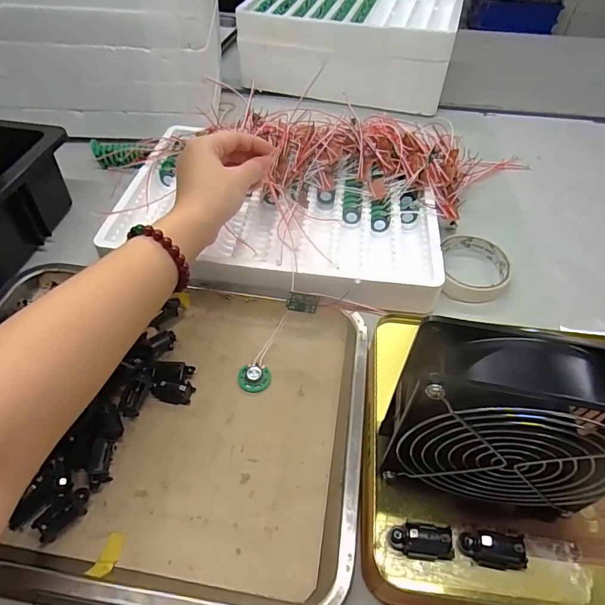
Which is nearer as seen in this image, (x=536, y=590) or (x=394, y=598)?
(x=536, y=590)

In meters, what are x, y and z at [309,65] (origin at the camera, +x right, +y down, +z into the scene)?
(0.011, -0.391, 0.705)

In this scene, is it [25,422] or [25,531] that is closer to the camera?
[25,422]

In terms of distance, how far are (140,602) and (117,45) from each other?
0.60 metres

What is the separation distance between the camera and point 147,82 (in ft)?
1.85

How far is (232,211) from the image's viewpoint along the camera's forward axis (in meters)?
0.38

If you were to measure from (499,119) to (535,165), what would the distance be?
141 mm

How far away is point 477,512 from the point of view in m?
0.27

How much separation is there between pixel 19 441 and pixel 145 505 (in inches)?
4.69

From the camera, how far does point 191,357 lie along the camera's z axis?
1.267 feet

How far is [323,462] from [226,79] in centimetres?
72.0

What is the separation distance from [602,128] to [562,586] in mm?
716

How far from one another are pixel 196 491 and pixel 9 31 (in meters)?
0.59

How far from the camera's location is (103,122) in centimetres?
60.8

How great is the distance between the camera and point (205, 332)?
406 millimetres

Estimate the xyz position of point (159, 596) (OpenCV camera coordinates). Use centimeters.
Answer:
(-8.5, 17.5, 25.5)

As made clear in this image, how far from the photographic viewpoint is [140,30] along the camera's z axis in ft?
1.74

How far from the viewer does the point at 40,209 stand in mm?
456

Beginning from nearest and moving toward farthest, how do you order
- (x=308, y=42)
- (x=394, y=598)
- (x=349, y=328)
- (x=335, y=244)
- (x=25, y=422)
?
(x=25, y=422)
(x=394, y=598)
(x=349, y=328)
(x=335, y=244)
(x=308, y=42)

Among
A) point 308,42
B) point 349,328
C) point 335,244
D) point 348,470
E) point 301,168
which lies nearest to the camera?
point 348,470

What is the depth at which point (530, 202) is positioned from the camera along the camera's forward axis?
0.56m

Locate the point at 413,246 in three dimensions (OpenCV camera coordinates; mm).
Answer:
(118, -59, 456)

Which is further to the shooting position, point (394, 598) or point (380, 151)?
point (380, 151)
